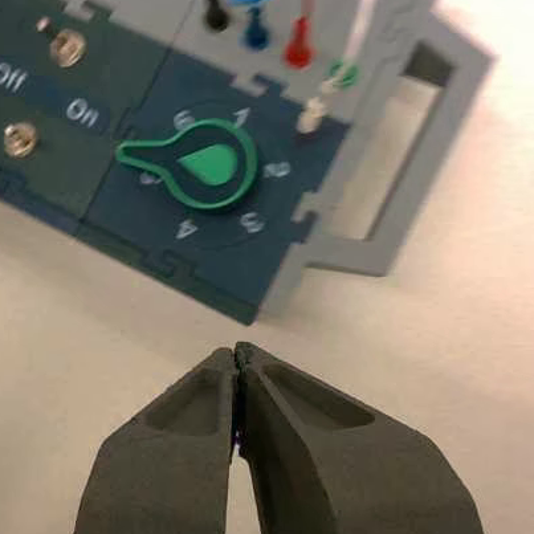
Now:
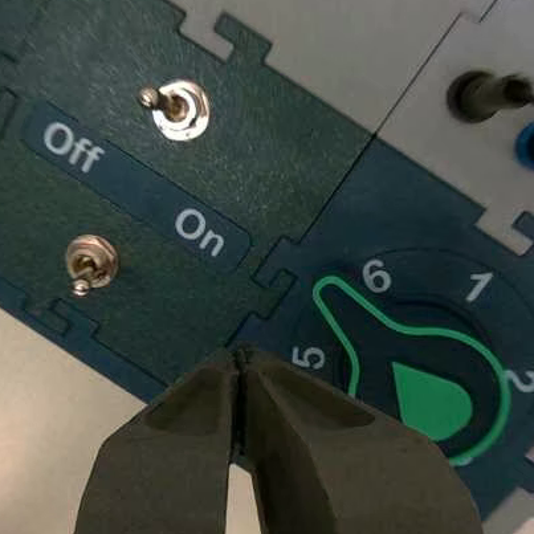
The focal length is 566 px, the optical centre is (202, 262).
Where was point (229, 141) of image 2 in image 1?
[95, 61]
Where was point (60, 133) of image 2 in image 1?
[1, 71]
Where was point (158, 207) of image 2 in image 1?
[57, 103]
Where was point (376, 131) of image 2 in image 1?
[171, 45]
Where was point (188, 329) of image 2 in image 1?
[79, 172]
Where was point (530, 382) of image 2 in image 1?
[284, 169]
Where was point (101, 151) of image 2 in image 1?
[25, 77]
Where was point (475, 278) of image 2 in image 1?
[237, 114]
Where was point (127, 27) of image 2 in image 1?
[37, 12]
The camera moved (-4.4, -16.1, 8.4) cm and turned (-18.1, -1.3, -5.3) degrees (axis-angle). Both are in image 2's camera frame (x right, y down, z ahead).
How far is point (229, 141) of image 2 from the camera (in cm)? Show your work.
In image 1: (95, 61)
Lens distortion: small
Corrected for the turn = (95, 61) rotated by (18.1, 1.3, 5.3) degrees = (121, -184)
Parallax in y = -184 − 141 = -325 px
Pixels from centre = -184 − 262 = -446 px
Depth = (focal length × move down − pixels from centre × move ahead) ÷ parallax = (566 × (-16.1) − (-446) × 8.4) ÷ (-325) = (-9112.6 − (-3746.4)) ÷ (-325) = -5366.2 ÷ (-325) = 16.5 cm
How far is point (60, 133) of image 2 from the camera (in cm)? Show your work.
In image 1: (1, 71)
Lens distortion: small
Corrected for the turn = (1, 71) rotated by (18.1, 1.3, 5.3) degrees = (10, -180)
Parallax in y = -180 − 133 = -313 px
Pixels from centre = -180 − 262 = -442 px
Depth = (focal length × move down − pixels from centre × move ahead) ÷ parallax = (566 × (-16.1) − (-442) × 8.4) ÷ (-313) = (-9112.6 − (-3712.8)) ÷ (-313) = -5399.8 ÷ (-313) = 17.3 cm
